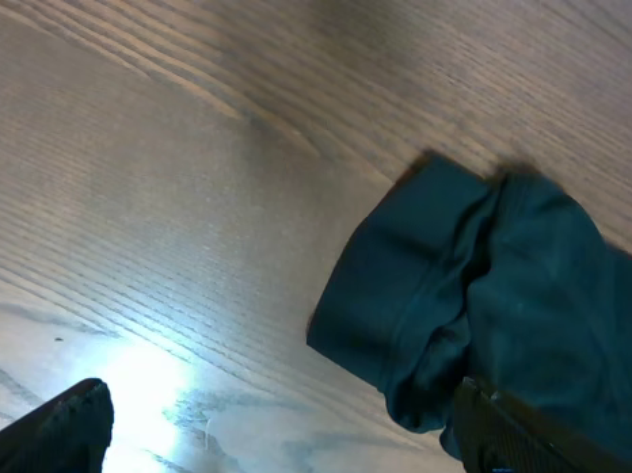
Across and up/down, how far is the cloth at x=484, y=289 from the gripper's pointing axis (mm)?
right: 150, down: 102
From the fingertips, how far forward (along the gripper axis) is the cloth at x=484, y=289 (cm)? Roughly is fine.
21
